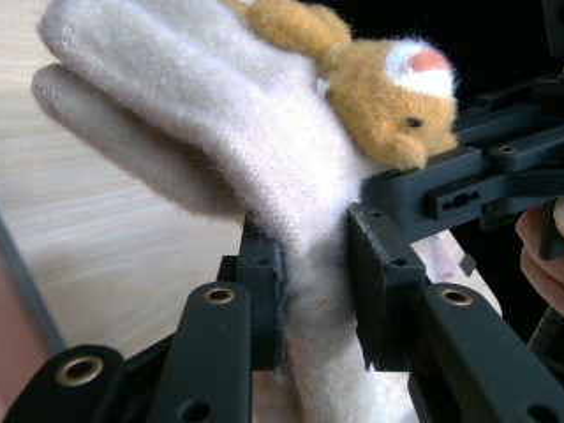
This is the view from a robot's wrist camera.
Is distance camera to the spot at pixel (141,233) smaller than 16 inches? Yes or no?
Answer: yes
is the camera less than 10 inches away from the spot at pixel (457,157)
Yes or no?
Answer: yes
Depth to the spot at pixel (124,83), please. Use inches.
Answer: 3.3 inches
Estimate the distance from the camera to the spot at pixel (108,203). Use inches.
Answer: 10.4 inches
